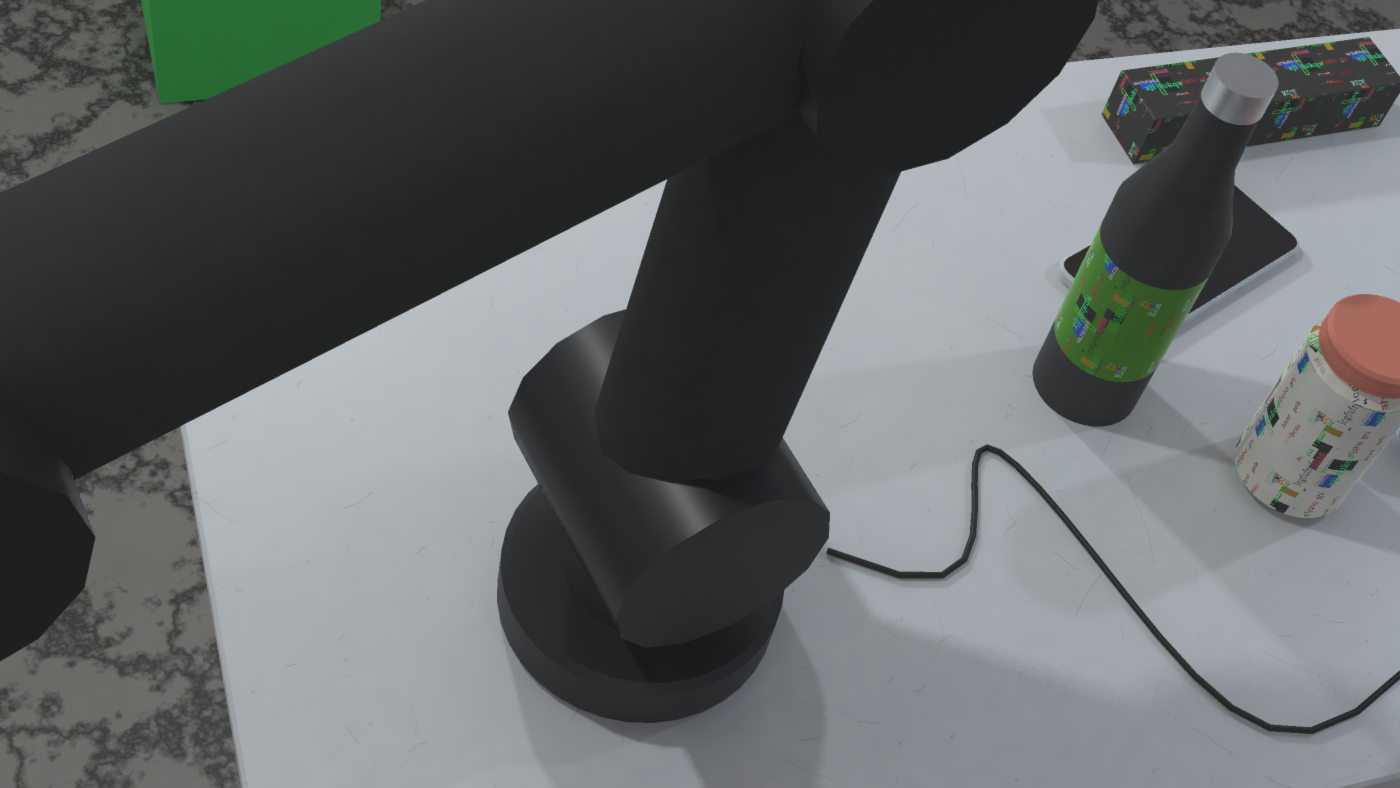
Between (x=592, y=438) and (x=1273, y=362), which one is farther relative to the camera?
(x=1273, y=362)

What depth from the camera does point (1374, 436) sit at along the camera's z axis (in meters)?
0.911

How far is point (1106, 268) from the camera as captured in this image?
914 millimetres

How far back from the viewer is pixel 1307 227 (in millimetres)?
1116

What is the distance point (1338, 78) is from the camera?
114.6 cm

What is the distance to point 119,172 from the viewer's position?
1.576 ft

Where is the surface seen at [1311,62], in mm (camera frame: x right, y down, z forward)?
(388, -210, 1152)

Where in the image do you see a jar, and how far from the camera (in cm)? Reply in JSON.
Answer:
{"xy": [1327, 411], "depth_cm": 90.7}

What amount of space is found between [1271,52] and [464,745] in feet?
2.250

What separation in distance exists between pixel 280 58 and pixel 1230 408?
159.5cm

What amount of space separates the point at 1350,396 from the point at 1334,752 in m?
0.174

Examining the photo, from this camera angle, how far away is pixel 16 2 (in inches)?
93.82

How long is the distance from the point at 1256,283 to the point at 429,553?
0.523 m

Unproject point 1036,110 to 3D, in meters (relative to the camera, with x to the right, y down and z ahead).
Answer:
(0.212, -0.178, 1.143)

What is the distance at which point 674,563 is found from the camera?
73.7 cm

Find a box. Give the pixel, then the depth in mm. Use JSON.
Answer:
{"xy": [1296, 110], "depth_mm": 1138}

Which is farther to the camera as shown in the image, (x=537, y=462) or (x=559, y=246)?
(x=559, y=246)

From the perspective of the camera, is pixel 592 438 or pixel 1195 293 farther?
pixel 1195 293

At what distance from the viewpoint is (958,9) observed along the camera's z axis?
21.19 inches
